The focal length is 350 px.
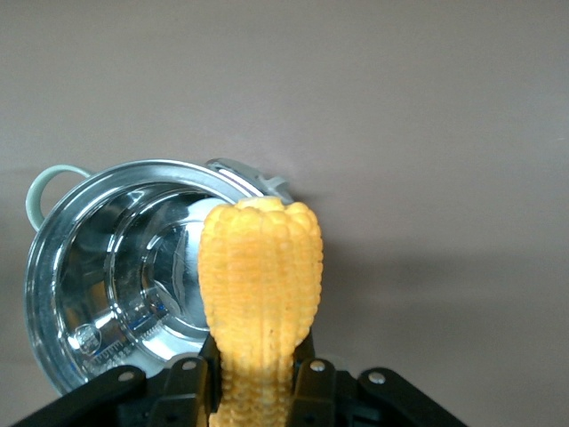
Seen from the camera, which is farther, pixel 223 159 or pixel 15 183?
pixel 15 183

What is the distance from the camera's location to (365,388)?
0.343ft

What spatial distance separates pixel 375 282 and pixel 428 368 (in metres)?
0.12

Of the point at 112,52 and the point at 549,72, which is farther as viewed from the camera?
the point at 112,52

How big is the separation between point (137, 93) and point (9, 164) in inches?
7.51

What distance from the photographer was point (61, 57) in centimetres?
41.5

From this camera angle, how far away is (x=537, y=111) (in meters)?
0.36

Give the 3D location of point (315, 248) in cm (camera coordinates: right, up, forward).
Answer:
(1.1, -1.3, 12.9)

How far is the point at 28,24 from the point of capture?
1.370 feet

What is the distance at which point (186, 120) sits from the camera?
15.84 inches

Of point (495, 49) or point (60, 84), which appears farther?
point (60, 84)

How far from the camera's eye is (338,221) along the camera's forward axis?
1.279 feet

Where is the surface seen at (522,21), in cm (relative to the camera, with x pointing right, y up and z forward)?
(24.7, 20.3, 35.8)

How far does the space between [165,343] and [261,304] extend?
293 millimetres

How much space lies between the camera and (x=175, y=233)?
36.0 cm

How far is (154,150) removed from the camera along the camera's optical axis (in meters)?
0.41

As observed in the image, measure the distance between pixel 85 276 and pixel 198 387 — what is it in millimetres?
258
